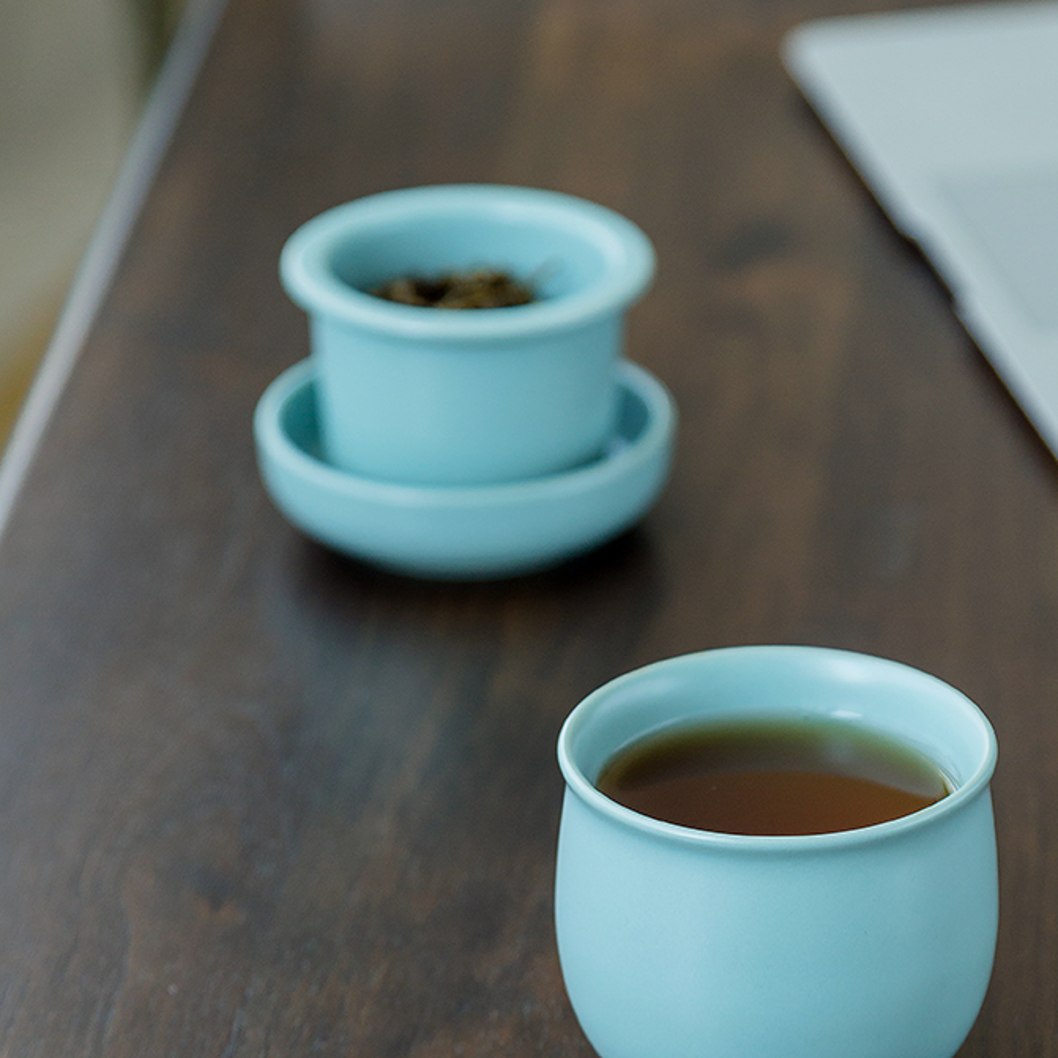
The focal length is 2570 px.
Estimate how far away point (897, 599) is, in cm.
66.1
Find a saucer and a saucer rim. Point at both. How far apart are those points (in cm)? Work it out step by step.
Saucer: pixel (465, 508), depth ≈ 64.7 cm
Saucer rim: pixel (475, 492), depth ≈ 64.7 cm
Offset in the image plane ≈ 0.5 cm
Depth offset = 64.7 − 64.7 = 0.0 cm
Distance = √(offset in the image plane² + depth offset²) = √(0.5² + 0.0²) = 0.5 cm
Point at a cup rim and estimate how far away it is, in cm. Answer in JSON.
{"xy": [774, 841], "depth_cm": 43.6}
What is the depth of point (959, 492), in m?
0.712
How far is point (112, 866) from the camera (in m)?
0.559
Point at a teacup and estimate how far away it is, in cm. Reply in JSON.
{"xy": [778, 912], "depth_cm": 44.3}
